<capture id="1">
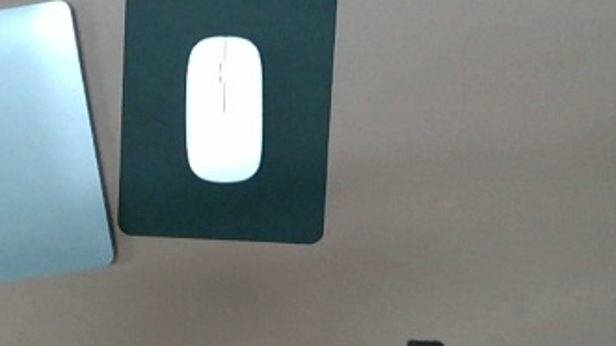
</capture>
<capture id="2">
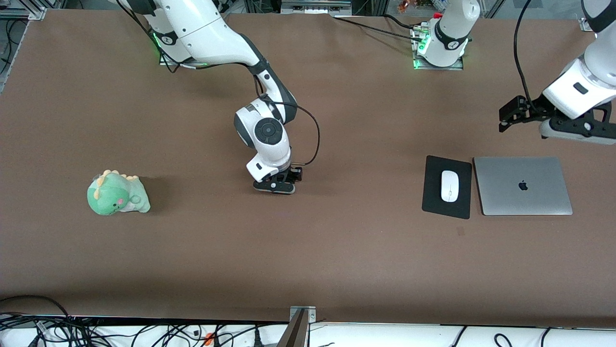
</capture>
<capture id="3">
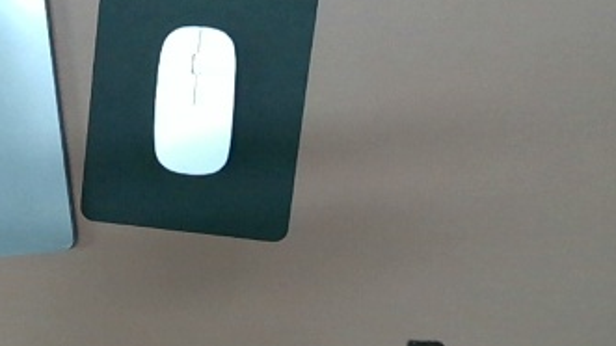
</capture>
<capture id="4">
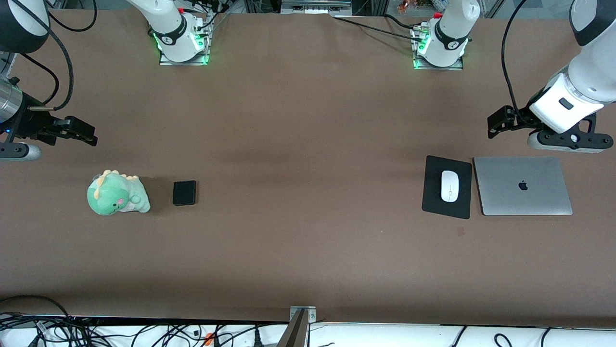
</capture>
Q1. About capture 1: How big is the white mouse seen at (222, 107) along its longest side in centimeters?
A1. Approximately 11.4 cm

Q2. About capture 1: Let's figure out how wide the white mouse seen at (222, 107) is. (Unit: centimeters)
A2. Approximately 5.8 cm

